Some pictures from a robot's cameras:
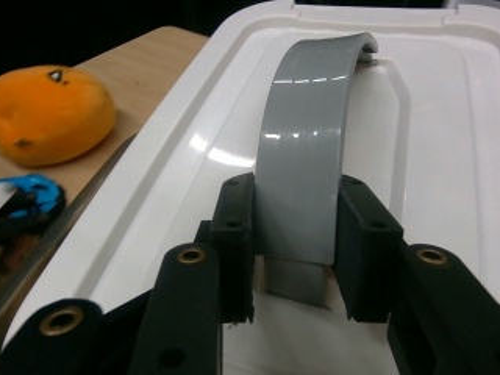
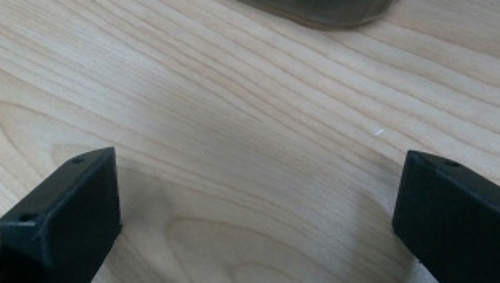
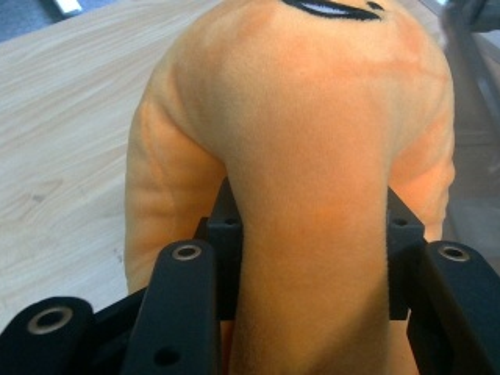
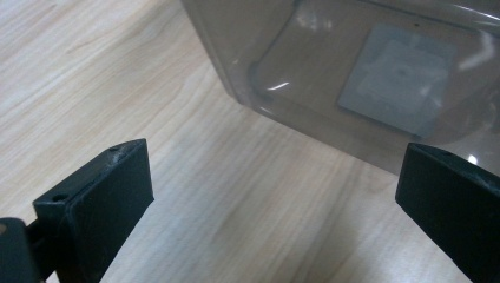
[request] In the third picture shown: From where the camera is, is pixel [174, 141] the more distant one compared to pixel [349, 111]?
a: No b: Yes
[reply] b
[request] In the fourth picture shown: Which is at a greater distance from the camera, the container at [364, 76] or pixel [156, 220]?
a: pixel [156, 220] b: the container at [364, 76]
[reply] b
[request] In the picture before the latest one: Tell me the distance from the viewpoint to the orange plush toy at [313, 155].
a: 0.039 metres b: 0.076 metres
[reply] b
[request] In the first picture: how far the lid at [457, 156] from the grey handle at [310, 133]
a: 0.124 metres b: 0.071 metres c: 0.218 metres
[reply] b
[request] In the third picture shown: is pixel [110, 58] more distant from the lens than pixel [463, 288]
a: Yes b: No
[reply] a
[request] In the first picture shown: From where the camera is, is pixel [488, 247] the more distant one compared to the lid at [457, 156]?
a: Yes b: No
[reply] b
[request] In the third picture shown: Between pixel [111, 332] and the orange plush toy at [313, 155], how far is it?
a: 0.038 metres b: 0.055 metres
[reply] b
